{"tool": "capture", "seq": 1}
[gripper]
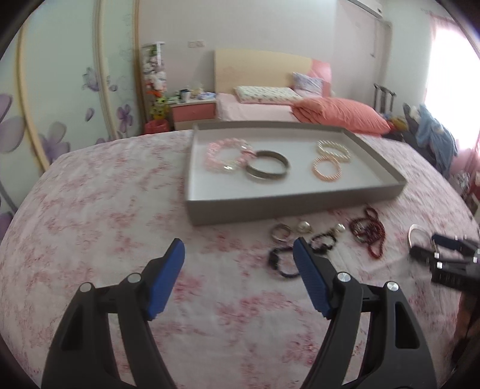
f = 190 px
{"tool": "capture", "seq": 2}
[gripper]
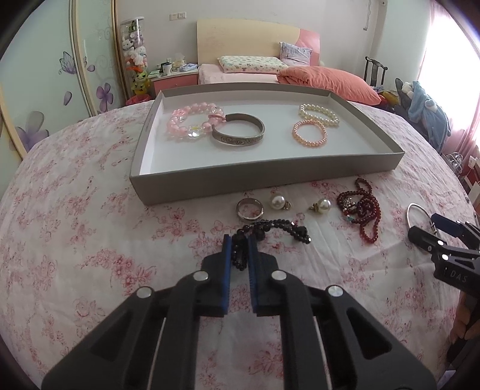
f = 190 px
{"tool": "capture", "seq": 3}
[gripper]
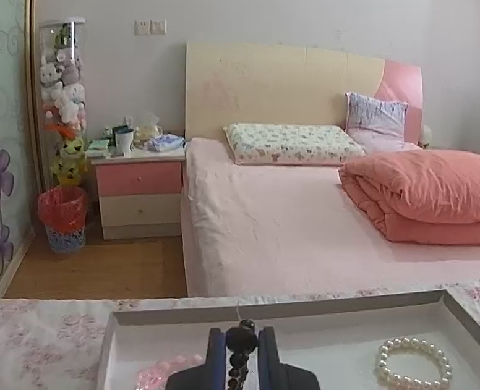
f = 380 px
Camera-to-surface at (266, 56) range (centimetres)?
204.1 cm.

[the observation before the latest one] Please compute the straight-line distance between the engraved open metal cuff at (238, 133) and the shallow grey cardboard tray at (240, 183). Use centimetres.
9.3 cm.

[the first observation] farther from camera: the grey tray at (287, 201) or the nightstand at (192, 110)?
The nightstand.

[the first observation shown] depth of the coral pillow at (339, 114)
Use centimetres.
101.6 cm.

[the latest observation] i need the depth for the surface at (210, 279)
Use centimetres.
98.3 cm.

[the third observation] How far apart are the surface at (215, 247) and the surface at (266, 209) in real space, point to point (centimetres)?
30.8 cm.

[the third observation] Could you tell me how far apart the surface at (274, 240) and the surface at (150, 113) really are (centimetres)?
130.0 cm.

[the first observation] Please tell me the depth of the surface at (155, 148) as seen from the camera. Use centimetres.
31.1 cm.

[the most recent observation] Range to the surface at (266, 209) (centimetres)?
133.1 cm.

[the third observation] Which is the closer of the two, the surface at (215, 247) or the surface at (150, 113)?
The surface at (215, 247).

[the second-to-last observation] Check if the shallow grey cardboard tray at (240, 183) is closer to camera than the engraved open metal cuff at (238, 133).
Yep.

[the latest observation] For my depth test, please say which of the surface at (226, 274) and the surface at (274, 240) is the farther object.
The surface at (274, 240).

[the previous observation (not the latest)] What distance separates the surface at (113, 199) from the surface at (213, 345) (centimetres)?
15.0 cm.

